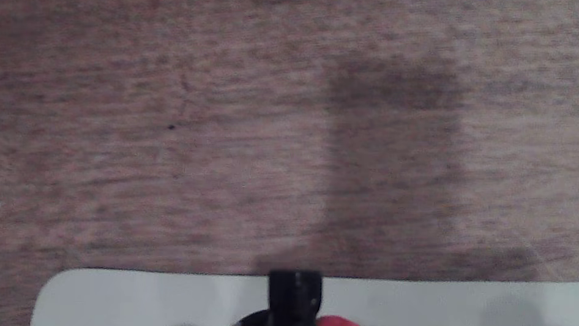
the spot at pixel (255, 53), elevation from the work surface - 0.0 centimeters
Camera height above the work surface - 18.0 centimeters
